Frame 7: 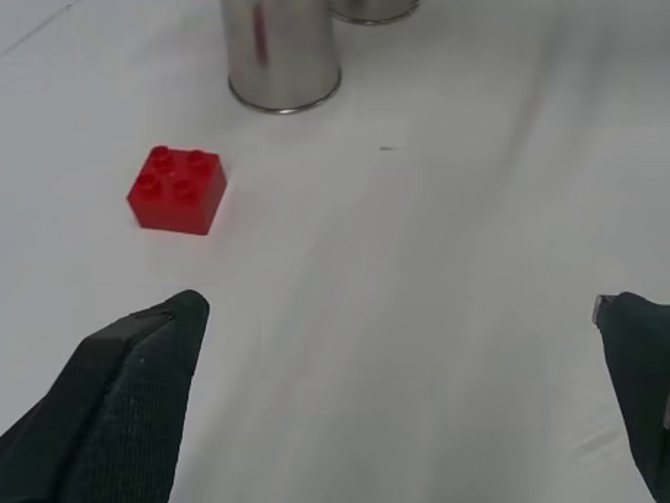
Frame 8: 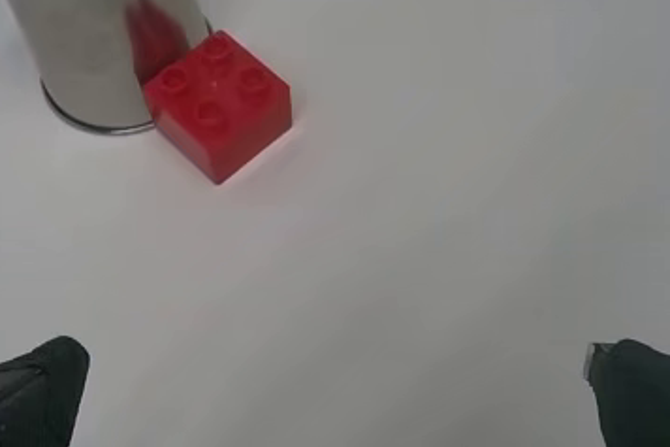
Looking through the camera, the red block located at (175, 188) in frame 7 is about 24.1 centimetres away.
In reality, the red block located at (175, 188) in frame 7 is 3.7 centimetres wide.
